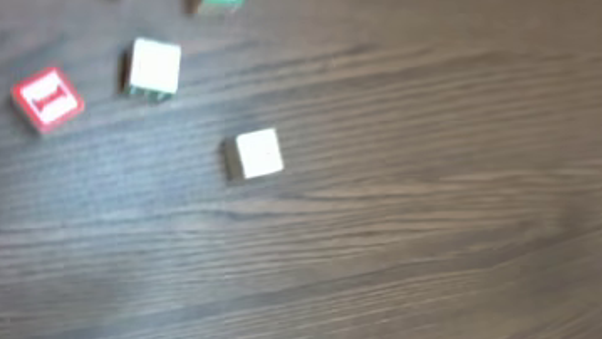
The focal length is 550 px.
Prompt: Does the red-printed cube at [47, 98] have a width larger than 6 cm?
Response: No.

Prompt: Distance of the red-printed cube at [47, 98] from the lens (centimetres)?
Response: 31.9

